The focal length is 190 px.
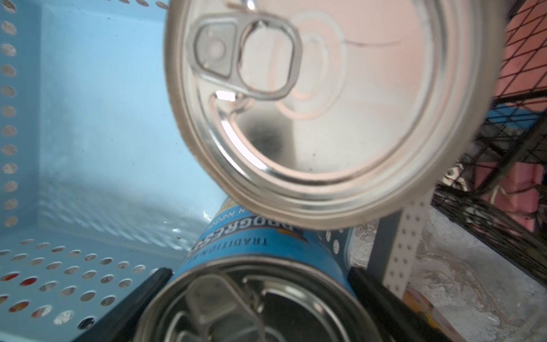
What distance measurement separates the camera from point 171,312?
6.1 cm

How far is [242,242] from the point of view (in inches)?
2.52

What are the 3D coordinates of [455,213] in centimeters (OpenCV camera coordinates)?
(15.7, 3.4, 15.6)

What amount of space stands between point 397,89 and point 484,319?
248 mm

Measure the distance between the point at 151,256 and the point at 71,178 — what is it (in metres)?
0.104

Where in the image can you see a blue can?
(266, 250)

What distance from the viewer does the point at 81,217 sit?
0.187m

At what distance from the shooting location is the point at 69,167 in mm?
181

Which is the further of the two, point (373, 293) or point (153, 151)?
point (153, 151)

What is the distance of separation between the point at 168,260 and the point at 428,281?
0.236m

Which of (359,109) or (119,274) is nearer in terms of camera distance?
(359,109)

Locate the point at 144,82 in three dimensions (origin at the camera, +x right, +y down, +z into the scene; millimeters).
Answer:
(-105, -70, 166)

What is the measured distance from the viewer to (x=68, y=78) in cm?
17.1

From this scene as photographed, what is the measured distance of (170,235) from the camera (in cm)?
18.2

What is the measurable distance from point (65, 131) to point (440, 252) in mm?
354

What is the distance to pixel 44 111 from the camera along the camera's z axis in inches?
6.94

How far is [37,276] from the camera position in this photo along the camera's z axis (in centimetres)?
13.8

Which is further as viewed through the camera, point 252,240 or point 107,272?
point 107,272
